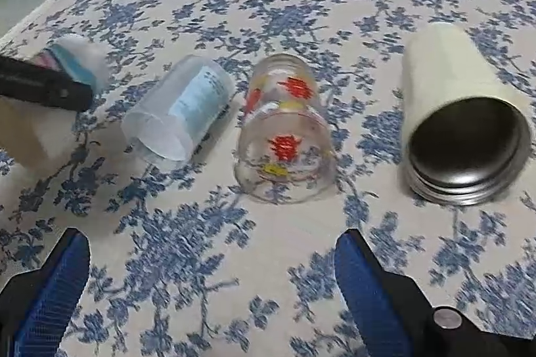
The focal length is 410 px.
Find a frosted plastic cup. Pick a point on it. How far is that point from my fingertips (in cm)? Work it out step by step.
Where the fingertips would meet: pixel (215, 244), depth ~ 12.9 cm
Frosted plastic cup: pixel (172, 118), depth ~ 28.2 cm
Forward = object depth - fingertip depth = 28.2 - 12.9 = 15.3 cm
Right of the fingertips ~ -2.9 cm
Down from the fingertips ~ -4.6 cm
Straight-line distance = sqrt(forward**2 + right**2 + down**2) = sqrt(15.3**2 + (-2.9)**2 + (-4.6)**2) = 16.2 cm
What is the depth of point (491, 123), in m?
0.239
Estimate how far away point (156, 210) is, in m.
0.286
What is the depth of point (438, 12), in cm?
43.0
